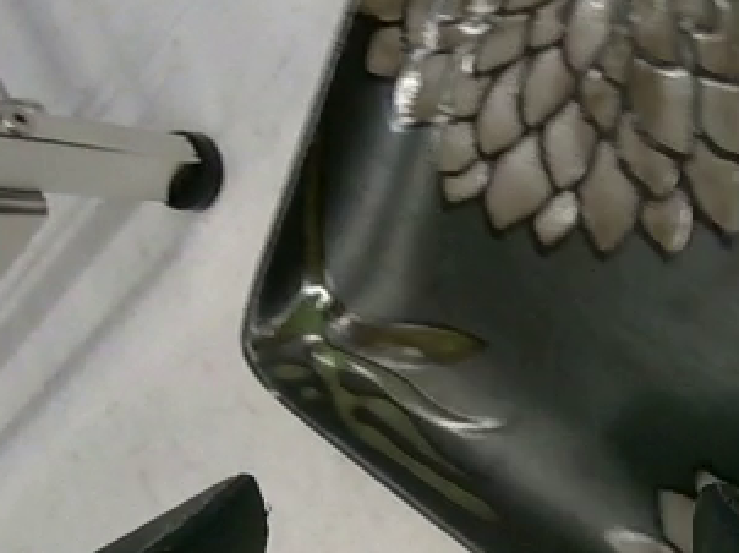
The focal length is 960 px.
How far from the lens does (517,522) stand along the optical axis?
0.716 ft

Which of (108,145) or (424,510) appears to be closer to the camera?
(424,510)

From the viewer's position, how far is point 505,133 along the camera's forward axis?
230 mm

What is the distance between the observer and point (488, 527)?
21.9 cm

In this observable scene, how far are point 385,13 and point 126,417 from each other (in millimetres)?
167

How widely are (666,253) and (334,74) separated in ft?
0.303

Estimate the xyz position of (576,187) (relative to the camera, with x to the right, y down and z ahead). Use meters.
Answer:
(0.048, -0.020, 0.220)

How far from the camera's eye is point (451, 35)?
0.234 m

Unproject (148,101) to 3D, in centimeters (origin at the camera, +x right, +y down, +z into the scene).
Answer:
(-6.7, -5.3, 31.9)

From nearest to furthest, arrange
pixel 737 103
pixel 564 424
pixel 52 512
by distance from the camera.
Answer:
pixel 737 103, pixel 564 424, pixel 52 512

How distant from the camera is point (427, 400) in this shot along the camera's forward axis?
0.781 feet

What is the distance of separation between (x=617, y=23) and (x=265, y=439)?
0.514 feet

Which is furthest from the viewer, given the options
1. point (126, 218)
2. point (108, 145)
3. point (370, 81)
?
point (126, 218)

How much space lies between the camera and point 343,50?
24.1 centimetres

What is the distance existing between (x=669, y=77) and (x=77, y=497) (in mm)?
251

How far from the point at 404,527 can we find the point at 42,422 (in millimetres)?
159

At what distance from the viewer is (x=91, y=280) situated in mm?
339

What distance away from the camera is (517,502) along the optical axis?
221 mm

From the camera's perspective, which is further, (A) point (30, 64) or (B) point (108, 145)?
(A) point (30, 64)

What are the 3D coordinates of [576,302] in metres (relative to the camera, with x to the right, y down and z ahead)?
(0.048, 0.006, 0.219)

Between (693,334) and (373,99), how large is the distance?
97mm

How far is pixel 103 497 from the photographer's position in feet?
1.114

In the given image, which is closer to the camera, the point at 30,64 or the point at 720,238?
the point at 720,238
